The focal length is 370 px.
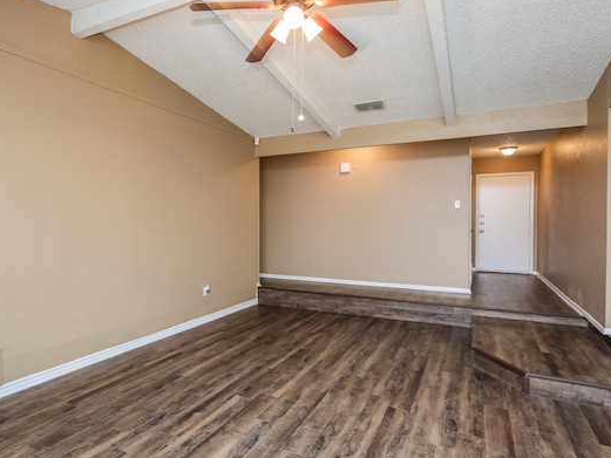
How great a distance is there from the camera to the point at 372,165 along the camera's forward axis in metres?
5.99

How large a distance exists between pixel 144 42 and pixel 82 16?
56 centimetres

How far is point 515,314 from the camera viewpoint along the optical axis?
181 inches

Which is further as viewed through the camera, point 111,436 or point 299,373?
point 299,373

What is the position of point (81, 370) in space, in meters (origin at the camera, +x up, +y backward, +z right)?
(-1.24, -3.12, -1.96)

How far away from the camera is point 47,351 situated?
292 centimetres

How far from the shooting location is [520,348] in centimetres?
360

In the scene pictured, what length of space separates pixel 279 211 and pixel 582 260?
4.24m

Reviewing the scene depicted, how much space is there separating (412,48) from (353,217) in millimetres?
3050

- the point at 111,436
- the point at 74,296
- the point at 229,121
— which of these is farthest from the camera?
the point at 229,121

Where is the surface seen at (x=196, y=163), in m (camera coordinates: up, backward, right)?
(0.81, -4.51, -1.36)

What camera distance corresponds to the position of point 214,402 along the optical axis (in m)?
2.66

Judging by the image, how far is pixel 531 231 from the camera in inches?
301

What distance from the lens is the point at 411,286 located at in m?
5.78

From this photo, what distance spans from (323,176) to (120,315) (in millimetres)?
3877

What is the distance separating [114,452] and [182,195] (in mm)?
2837

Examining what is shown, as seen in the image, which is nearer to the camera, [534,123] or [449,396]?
[449,396]

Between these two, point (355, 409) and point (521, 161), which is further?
point (521, 161)

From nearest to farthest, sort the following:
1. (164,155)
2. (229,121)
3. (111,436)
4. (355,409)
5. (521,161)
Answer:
(111,436) → (355,409) → (164,155) → (229,121) → (521,161)

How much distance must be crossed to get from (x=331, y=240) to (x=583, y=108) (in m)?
3.58

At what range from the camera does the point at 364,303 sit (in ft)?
17.2

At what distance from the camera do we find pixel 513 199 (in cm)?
774

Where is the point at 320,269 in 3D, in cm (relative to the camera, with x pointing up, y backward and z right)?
(-69, -635, 24)
